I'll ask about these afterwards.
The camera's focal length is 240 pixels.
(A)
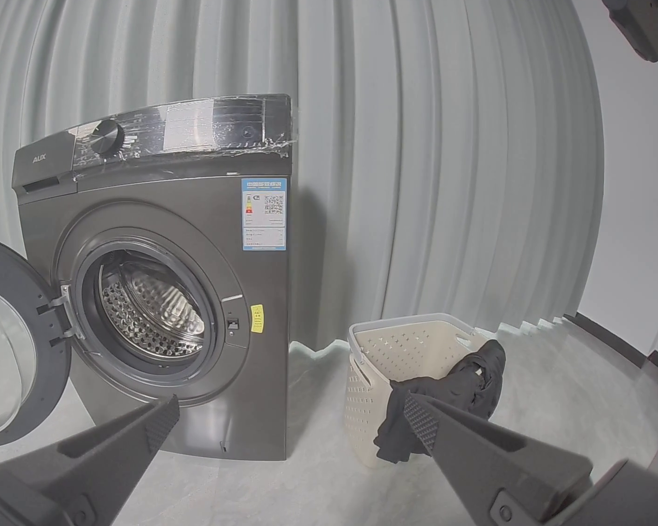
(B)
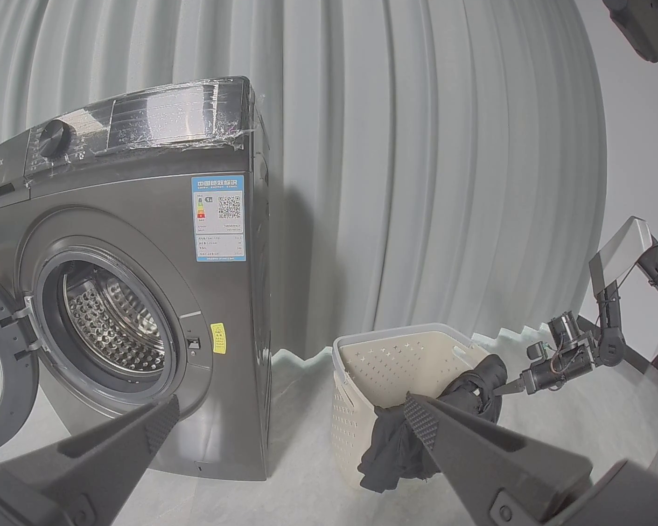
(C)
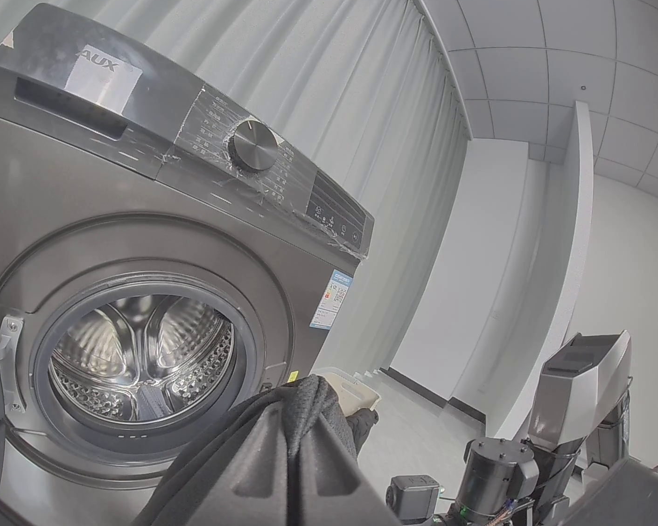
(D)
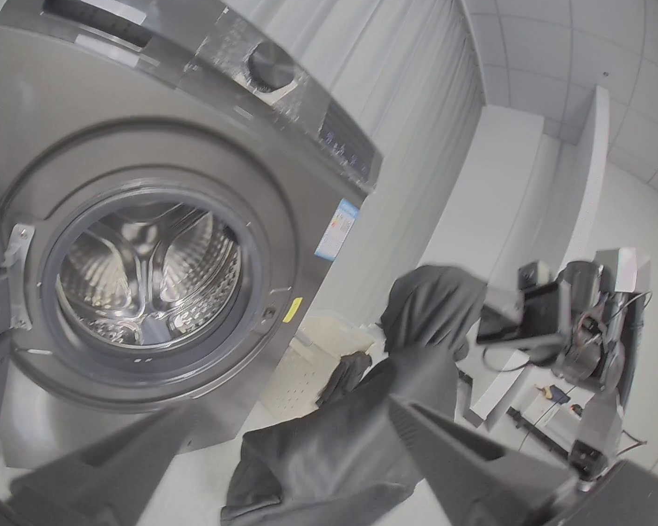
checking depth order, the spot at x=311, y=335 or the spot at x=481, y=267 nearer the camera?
spot at x=311, y=335
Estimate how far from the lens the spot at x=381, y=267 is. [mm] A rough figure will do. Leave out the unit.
1972
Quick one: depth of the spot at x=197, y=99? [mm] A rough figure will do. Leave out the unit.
205
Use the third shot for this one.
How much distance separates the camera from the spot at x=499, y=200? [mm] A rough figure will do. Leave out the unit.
2330
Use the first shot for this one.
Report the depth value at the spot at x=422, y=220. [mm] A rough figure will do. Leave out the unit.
997
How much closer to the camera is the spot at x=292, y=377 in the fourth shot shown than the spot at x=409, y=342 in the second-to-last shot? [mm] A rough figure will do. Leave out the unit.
1681
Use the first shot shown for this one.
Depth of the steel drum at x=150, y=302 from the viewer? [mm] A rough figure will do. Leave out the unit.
573
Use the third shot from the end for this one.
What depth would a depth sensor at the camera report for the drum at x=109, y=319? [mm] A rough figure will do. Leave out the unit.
477
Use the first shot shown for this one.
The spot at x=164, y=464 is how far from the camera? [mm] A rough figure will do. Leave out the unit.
444
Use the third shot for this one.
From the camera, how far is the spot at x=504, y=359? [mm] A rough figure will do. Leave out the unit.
2056
